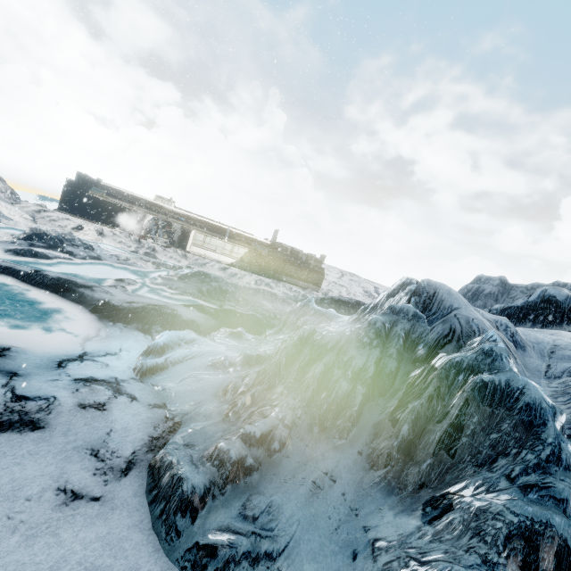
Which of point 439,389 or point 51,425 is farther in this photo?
point 51,425

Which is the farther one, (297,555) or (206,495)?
(206,495)

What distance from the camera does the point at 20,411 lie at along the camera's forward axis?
527 centimetres

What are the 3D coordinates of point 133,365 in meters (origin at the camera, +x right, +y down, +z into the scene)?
(-4.50, 2.36, 8.45)

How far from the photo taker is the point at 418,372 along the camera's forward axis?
210 inches

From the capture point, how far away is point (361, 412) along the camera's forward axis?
517 centimetres

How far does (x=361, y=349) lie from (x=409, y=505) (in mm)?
2694

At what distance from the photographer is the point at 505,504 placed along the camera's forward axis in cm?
315

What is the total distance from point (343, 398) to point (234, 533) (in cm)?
260

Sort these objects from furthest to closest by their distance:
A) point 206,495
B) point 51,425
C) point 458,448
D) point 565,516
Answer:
point 51,425 → point 206,495 → point 458,448 → point 565,516

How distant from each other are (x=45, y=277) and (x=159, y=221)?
31.7 meters

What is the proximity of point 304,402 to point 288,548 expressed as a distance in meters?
2.08

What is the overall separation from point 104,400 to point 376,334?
612 centimetres

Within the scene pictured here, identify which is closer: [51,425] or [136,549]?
[136,549]

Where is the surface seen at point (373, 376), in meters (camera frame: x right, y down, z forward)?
(1.69, 1.74, 5.50)

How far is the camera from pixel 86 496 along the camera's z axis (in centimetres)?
438

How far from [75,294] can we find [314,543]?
12.9 meters

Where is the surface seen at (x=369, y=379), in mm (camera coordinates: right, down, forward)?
(1593, 1779, 5395)

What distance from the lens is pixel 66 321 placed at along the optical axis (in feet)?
33.6

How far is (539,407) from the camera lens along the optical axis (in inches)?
146

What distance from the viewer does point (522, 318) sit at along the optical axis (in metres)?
14.7

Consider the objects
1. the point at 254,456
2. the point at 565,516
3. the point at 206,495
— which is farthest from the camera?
the point at 254,456

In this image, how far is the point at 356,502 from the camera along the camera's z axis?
413 centimetres
